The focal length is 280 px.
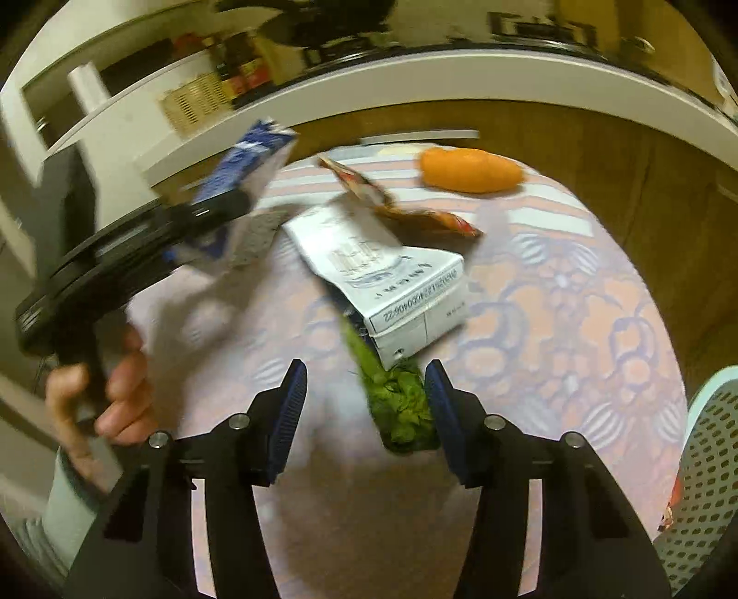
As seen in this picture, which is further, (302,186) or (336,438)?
(302,186)

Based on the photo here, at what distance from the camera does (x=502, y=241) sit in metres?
0.174

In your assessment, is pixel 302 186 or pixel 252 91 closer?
pixel 302 186

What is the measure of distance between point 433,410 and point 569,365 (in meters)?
0.085

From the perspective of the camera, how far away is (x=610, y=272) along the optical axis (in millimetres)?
139

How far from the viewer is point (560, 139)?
222 millimetres

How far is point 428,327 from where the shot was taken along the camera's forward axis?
12.8 centimetres

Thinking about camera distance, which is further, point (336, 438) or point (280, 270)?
point (280, 270)

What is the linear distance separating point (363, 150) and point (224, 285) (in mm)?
223

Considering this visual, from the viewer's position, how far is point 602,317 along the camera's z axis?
127 millimetres

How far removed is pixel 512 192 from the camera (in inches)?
7.76

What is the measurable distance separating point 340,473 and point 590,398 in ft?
0.447

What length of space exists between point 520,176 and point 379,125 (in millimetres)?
196

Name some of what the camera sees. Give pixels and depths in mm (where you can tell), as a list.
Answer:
- torn snack wrapper (392, 203)
- perforated pale basket (711, 470)
- orange peel (471, 171): 193 mm

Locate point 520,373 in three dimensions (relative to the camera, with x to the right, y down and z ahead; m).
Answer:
(0.078, 0.038, 0.127)

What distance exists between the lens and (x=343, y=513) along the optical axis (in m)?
0.113

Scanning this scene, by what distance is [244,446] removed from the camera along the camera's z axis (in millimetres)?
67

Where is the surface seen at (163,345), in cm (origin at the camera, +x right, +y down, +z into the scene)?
(-20.2, 4.5, 22.4)
